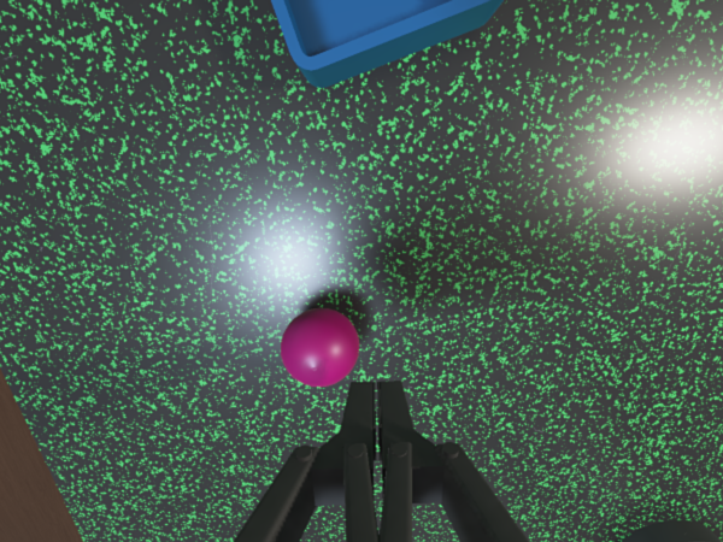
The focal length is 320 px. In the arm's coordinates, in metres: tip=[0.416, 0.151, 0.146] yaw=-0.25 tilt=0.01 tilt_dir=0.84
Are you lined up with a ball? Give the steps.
Ball: pixel (319, 347)
Where the gripper would land: (374, 322)
Gap right in the picture ≈ -0.026 m
Gap up in the picture ≈ 0.007 m, ignoring height (the point only appears below the landing spot because of the viewpoint)
Picture right, in the arm's axes = (cos(yaw), sin(yaw)) = (cos(-0.25), sin(-0.25)) = (0.969, -0.247)
Picture up, in the arm's axes = (-sin(yaw), cos(yaw)) = (0.247, 0.969)
Move = gap right × picture right + gap up × picture up = -0.026 × (0.969, -0.247) + 0.007 × (0.247, 0.969) = (-0.023, 0.013) m
Target = tip + move = (0.416, 0.151) + (-0.023, 0.013) = (0.393, 0.164) m
Distance to move = √((-0.023)² + 0.013²) = 0.026 m
Lined up (within 0.02 m)? 0.026 ≥ 0.02, so no
